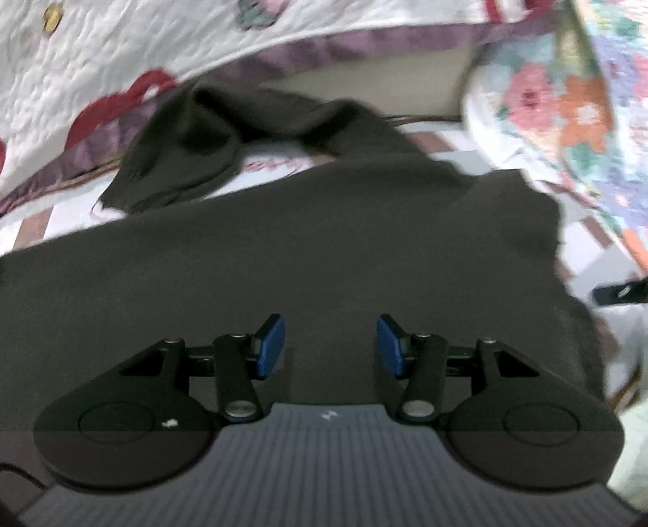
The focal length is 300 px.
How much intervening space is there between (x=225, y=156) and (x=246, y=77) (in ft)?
0.38

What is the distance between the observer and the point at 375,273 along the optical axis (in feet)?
0.77

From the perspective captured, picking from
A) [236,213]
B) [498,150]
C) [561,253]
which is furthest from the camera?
[498,150]

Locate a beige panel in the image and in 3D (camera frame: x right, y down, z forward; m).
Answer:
(385, 81), at (0.093, -0.265, 0.420)

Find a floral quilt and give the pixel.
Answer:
(567, 101)

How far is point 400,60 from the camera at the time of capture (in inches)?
15.44

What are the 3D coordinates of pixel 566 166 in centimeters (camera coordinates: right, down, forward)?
(48.6, -16.8, 45.3)

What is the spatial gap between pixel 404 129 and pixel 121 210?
43.0 cm

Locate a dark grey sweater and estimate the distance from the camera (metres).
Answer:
(324, 243), 0.249 metres

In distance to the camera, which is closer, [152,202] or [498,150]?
[152,202]

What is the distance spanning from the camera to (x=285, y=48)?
1.060 ft

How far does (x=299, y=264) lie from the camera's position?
234mm

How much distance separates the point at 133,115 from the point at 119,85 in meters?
0.05

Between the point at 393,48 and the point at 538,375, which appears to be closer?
the point at 538,375

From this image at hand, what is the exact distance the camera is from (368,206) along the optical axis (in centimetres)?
28.2

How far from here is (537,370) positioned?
0.06 m

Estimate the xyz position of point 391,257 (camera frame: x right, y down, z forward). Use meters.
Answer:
(0.053, 0.007, 0.245)

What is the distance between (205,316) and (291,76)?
33.0 cm

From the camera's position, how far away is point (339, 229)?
0.856 feet

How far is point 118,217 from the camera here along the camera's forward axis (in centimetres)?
28.3
